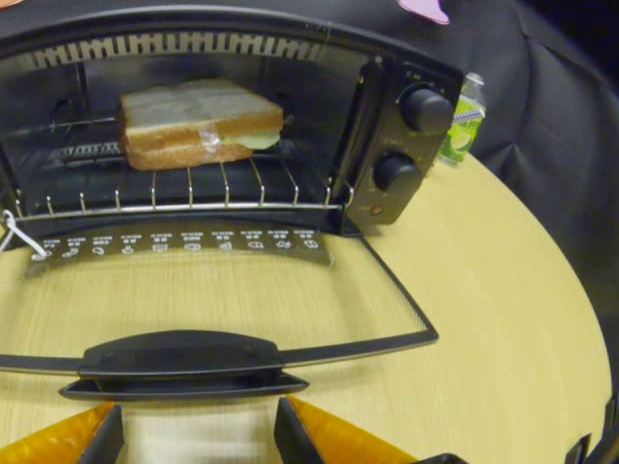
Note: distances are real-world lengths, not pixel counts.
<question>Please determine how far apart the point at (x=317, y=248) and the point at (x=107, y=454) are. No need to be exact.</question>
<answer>21 cm</answer>
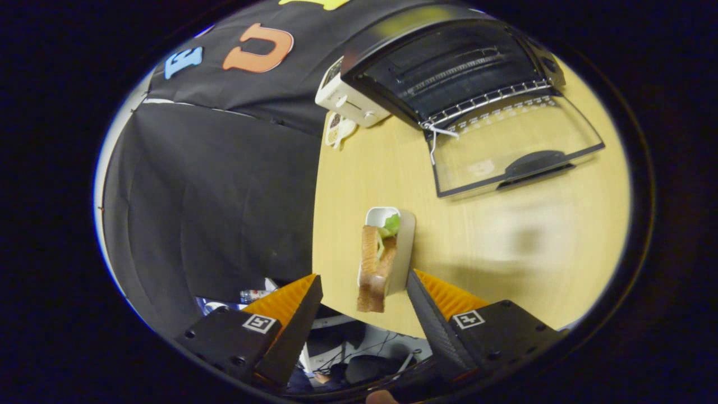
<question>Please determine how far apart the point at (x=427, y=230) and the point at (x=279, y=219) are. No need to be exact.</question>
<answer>67 cm</answer>
